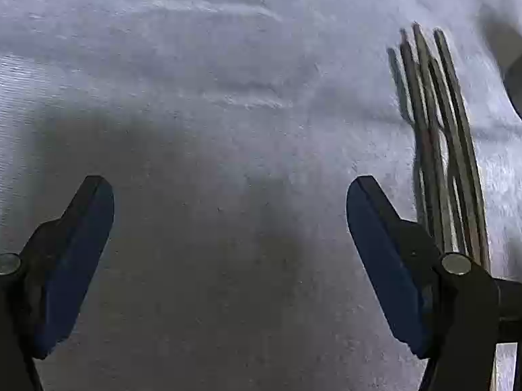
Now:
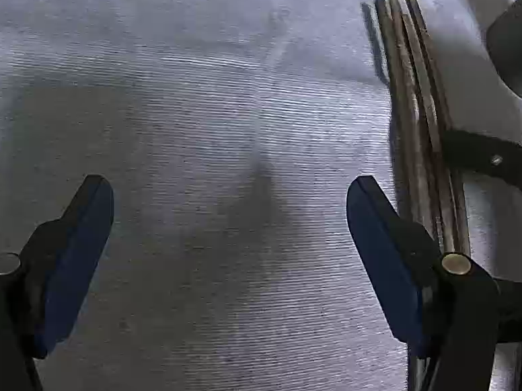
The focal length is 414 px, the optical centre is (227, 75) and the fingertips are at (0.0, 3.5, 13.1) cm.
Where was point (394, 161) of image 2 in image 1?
[418, 197]
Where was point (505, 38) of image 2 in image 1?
out of view
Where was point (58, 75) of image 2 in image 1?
[101, 109]
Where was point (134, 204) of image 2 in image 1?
[169, 234]
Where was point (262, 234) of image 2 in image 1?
[292, 265]
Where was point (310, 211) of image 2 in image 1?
[338, 244]
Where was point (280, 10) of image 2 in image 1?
[311, 54]
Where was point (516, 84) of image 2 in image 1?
out of view
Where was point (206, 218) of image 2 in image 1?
[238, 248]
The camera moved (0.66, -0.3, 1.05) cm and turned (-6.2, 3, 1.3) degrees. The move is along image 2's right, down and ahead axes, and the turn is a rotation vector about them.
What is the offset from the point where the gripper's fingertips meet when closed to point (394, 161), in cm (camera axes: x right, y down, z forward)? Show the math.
In image 1: (418, 197)
Lens distortion: too large to triangulate
Estimated depth ≈ 19.5 cm
Right of the camera ≈ 8.5 cm
Down from the camera ≈ 4.4 cm
Offset = (right, down, depth) - fingertips = (8.5, 4.4, 19.5) - (0.0, 3.5, 13.1) = (8.5, 0.9, 6.4) cm
Would the fingertips close on that exact spot? no
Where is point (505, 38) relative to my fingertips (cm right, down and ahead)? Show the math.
In image 1: out of view, so can't triangulate
Estimated depth ≈ 24.8 cm
Right of the camera ≈ 20.0 cm
Down from the camera ≈ -2.6 cm
Offset = (right, down, depth) - fingertips = (20.0, -2.6, 24.8) - (0.0, 3.5, 13.1) = (20.0, -6.1, 11.7) cm
Would the fingertips close on that exact spot? no
